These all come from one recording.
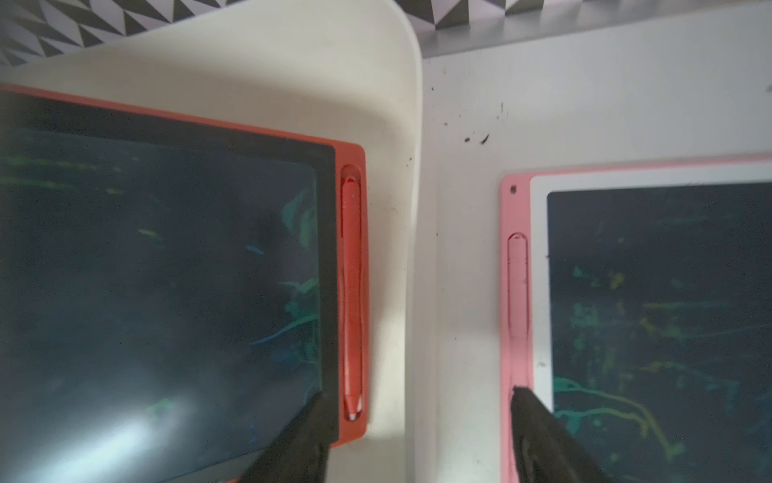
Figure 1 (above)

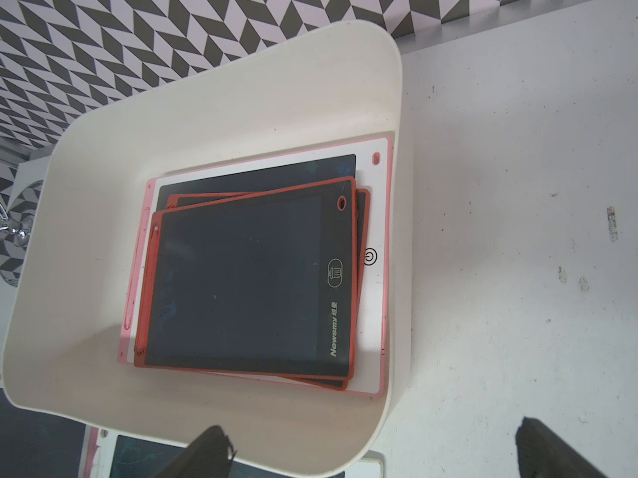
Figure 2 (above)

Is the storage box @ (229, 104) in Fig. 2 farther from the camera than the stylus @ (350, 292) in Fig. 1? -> Yes.
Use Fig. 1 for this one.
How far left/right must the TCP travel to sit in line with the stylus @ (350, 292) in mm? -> left: 28
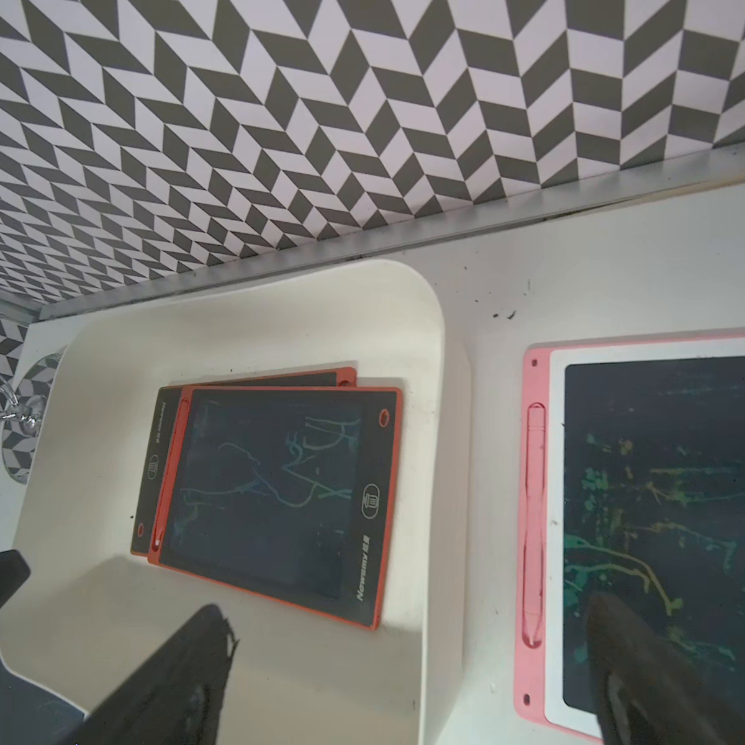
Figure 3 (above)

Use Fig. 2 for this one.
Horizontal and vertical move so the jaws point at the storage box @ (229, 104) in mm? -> left: 101, then up: 93
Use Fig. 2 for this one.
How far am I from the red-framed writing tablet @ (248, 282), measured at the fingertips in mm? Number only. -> 180
